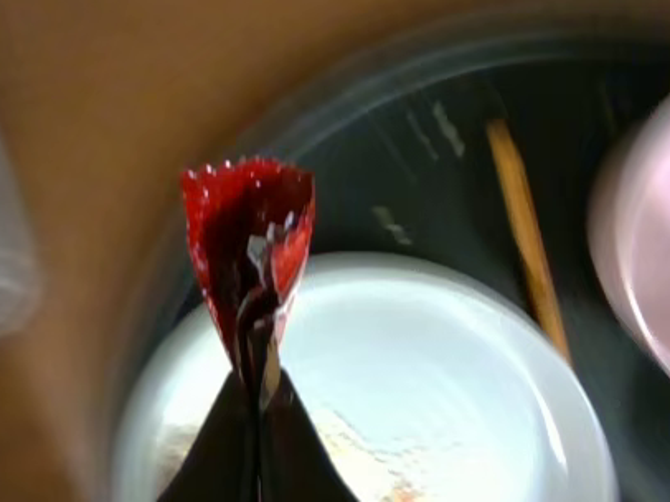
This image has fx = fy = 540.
**how much distance between gripper fingers and the black tray near x=576, y=80**
Estimated at 7.3 inches.

